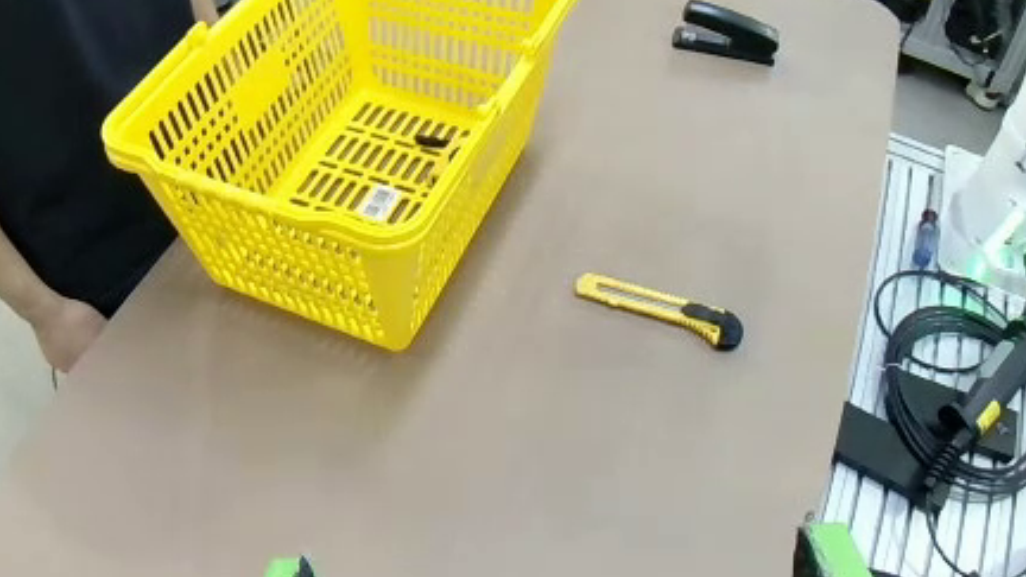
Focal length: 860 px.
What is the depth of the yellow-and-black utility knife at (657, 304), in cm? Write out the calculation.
Actual size: about 14.6 cm
Edges: (581, 276), (743, 337)
Apparent size = sqrt((743 - 581)^2 + (337 - 276)^2) = 173 px
Distance = focal length * actual size / apparent size = 860 * 14.6 / 173 = 72.6 cm
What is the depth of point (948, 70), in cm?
228.5
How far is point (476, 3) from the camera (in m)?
0.748
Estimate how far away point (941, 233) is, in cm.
96.3
